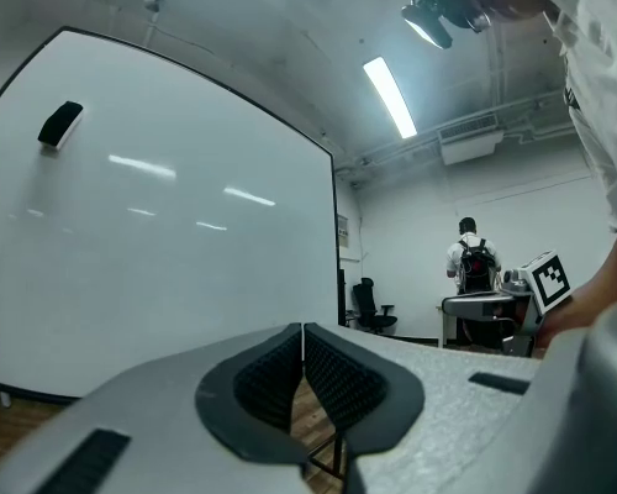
Tell me the distance from the viewpoint to point x=251, y=167.
A) 359mm
B) 536mm
C) 240mm
=> B
In the actual world, the whiteboard at x=151, y=216 is how far from point x=251, y=189?
A) 828mm
B) 486mm
C) 286mm
D) 1411mm
=> C
Is point x=205, y=163 further away from the camera than the whiteboard at x=151, y=216?
A) No
B) Yes
=> B
Camera-to-point x=251, y=189 range?
A) 856mm
B) 528mm
=> B
Of point x=272, y=287 and point x=400, y=208, which sits deeper in the scene?
A) point x=272, y=287
B) point x=400, y=208
=> B
i need the depth for point x=343, y=173
A) 812mm
B) 1683mm
C) 3484mm
=> C
What's the range from the camera to point x=463, y=214?
A) 1312mm
B) 2638mm
=> B
Not the pixel distance, the real one: how far is point x=463, y=214 from point x=205, y=163?
A) 1318mm
B) 3658mm
C) 2603mm
D) 1852mm
=> B
